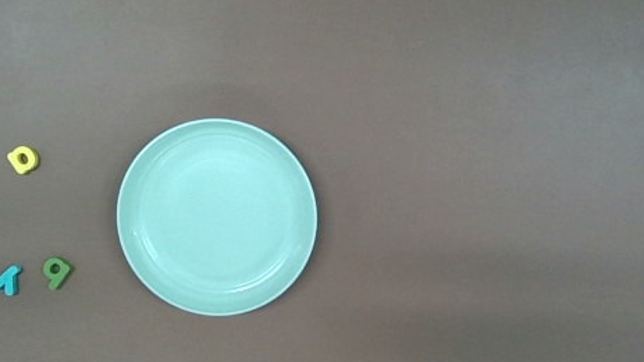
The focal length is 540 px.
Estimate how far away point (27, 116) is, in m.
0.54
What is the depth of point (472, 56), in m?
0.54
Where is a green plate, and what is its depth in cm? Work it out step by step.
Location: (217, 219)
Edge pixels: (117, 217), (317, 217)
Apparent span = 317 - 117 = 200 px
Real span ≈ 19.9 cm
Distance = focal length · real span / apparent span = 540 · 19.9 / 200 = 53.7 cm
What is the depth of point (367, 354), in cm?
58.6
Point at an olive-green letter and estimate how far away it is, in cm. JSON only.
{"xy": [57, 273], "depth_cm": 56.4}
